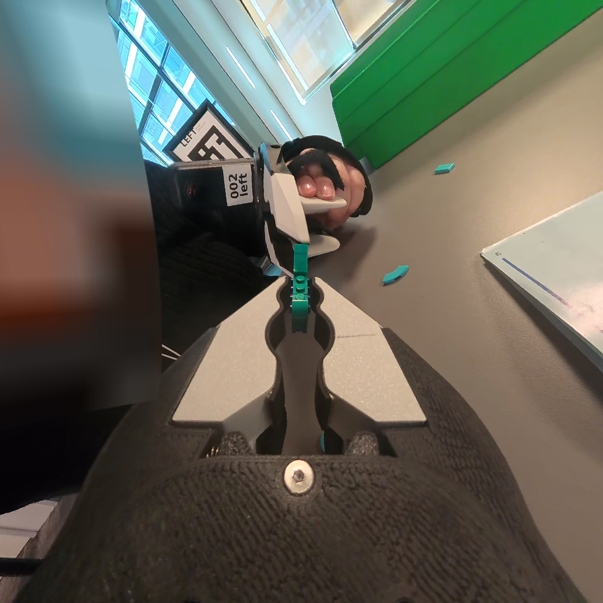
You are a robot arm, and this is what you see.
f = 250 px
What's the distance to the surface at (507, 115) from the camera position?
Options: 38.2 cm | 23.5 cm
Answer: 23.5 cm
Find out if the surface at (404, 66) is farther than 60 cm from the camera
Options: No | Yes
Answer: No
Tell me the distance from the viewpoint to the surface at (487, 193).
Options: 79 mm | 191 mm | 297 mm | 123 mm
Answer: 191 mm
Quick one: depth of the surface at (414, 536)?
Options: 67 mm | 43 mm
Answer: 43 mm
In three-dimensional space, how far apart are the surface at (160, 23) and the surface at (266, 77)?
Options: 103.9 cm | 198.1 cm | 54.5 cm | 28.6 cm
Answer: 103.9 cm
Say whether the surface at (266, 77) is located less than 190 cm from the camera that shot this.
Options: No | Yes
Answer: No
